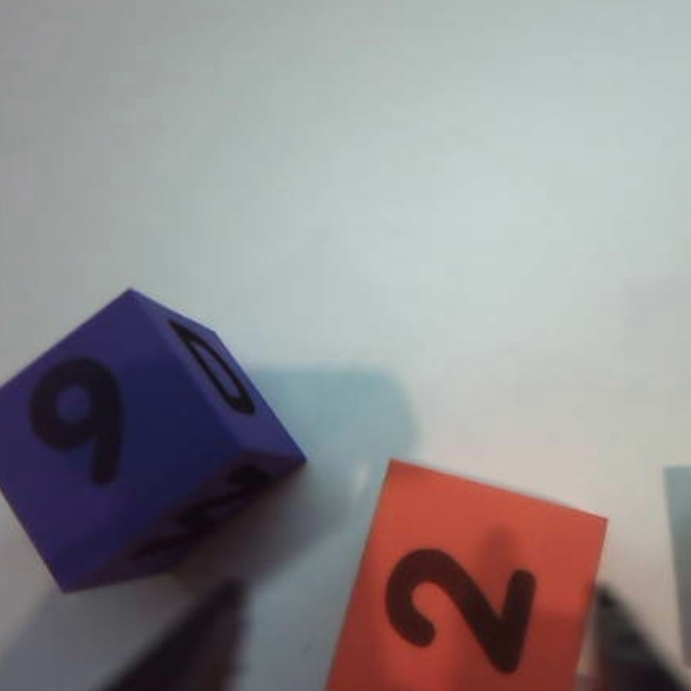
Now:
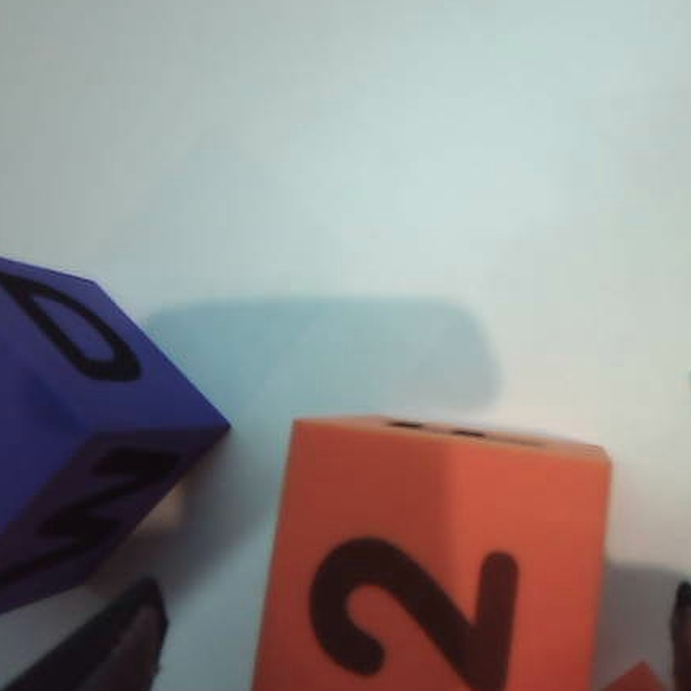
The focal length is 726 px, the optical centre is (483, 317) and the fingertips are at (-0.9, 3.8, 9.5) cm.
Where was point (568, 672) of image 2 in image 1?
[562, 662]
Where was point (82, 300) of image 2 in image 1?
[214, 349]
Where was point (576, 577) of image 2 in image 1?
[575, 597]
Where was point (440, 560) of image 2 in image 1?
[481, 571]
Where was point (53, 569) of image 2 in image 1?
[164, 553]
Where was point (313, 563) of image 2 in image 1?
[392, 563]
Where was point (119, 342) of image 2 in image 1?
[240, 384]
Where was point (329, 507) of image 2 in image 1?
[408, 524]
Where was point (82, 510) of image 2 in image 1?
[201, 509]
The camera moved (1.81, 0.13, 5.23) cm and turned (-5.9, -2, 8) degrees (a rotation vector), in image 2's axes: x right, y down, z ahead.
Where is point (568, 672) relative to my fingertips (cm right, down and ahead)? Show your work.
Same point in image 1: (562, 662)
Lens distortion: small
Corrected for the turn = (562, 662) rotated by (5.9, 2, -8) degrees = (624, 561)
Disparity in y = 561 - 672 = -111 px
Pixels from centre = 561 - 317 = 244 px
Depth = (focal length * move down - pixels from centre * move ahead) / disparity = (726 * 0.13 - 244 * 5.23) / (-111) = (94.38 - 1276.12) / (-111) = -1181.74 / (-111) = 10.6 cm
Right of the camera = (x - centre x) * depth / focal length = (568 - 483) * 10.6 / 726 = 1.2 cm
Down from the camera = (y - centre y) * depth / focal length = (672 - 317) * 10.6 / 726 = 5.2 cm
Offset = (right, down, depth) - fingertips = (1.2, 5.2, 10.6) - (-0.9, 3.8, 9.5) = (2.1, 1.4, 1.1) cm
Between the fingers? maybe
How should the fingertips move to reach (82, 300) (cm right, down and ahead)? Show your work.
Same point in image 1: (214, 349)
Lens distortion: small
Corrected for the turn = (214, 349) rotated by (5.9, 2, -8) degrees = (245, 309)
Disparity in x = 245 - 82 = 163 px
Pixels from centre = 245 - 483 = -238 px
Depth = (focal length * move right - pixels from centre * move ahead) / disparity = (726 * 1.81 - (-238) * 5.23) / 163 = (1314.06 - (-1244.74)) / 163 = 2558.8 / 163 = 15.7 cm
Right of the camera = (x - centre x) * depth / focal length = (82 - 483) * 15.7 / 726 = -8.7 cm
Down from the camera = (y - centre y) * depth / focal length = (300 - 317) * 15.7 / 726 = -0.4 cm
Offset = (right, down, depth) - fingertips = (-8.7, -0.4, 15.7) - (-0.9, 3.8, 9.5) = (-7.8, -4.2, 6.2) cm
Between the fingers? no
